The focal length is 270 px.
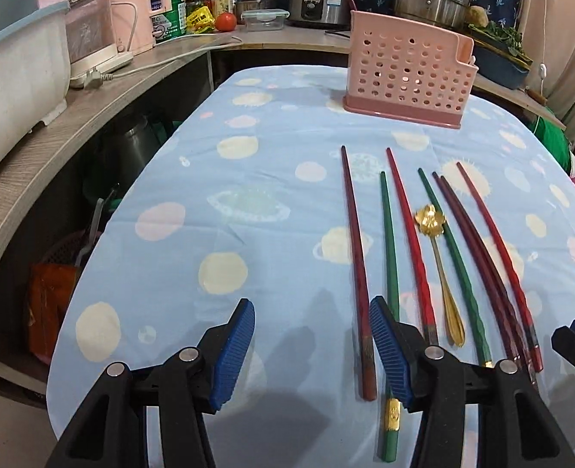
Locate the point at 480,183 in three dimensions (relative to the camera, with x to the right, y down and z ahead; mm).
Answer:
(214, -58, 235)

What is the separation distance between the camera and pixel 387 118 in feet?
1.052

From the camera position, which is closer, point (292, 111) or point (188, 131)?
point (188, 131)

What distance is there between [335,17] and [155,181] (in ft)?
2.717

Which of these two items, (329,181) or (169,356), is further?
(329,181)

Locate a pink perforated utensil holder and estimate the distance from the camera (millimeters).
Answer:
[408, 69], 268 millimeters

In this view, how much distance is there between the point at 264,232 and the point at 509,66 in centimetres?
86.5

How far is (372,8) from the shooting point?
2.604ft

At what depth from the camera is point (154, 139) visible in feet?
1.714

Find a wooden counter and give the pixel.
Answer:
[73,117]

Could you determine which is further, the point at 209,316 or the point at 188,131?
the point at 188,131

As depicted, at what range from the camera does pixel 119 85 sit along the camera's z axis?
28.8cm

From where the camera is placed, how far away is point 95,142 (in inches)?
16.75

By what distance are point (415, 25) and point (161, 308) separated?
387 millimetres

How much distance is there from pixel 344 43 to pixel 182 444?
2.426 feet

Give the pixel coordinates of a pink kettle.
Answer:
[137,10]

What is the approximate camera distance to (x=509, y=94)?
0.467m

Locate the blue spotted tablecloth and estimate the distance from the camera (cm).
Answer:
[233,194], 22.8 cm

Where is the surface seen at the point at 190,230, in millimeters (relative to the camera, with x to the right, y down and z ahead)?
(-79, -3, 203)

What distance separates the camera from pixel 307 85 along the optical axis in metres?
0.404

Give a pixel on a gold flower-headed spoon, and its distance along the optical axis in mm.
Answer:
(438,264), 177 mm

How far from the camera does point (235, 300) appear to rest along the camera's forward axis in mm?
166
